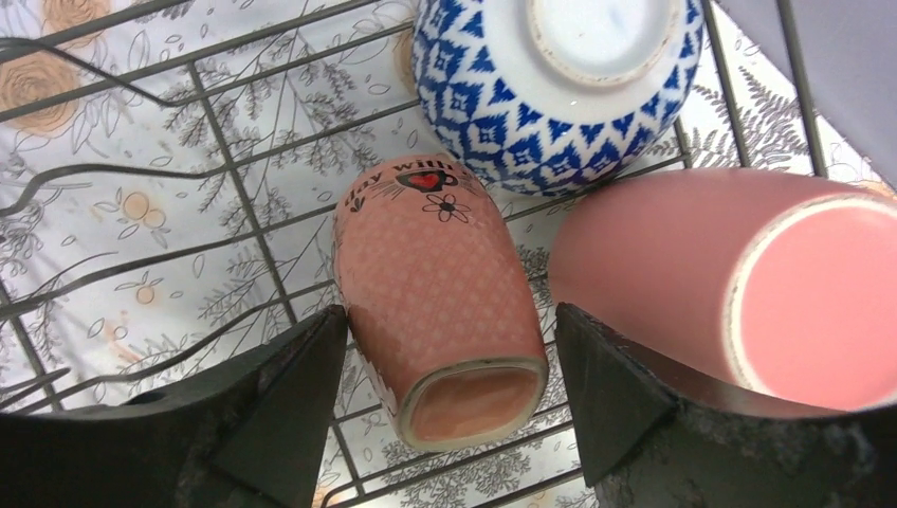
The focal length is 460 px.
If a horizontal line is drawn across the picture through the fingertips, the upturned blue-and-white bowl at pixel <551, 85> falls above it.
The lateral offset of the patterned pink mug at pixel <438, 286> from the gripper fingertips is 3 millimeters to the left.
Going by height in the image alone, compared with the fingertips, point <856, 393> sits lower.
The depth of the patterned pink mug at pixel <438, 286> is 125 millimeters.
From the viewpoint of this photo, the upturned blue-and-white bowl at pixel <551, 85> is 149 millimeters away.
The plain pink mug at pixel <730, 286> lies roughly 80 millimeters from the fingertips.
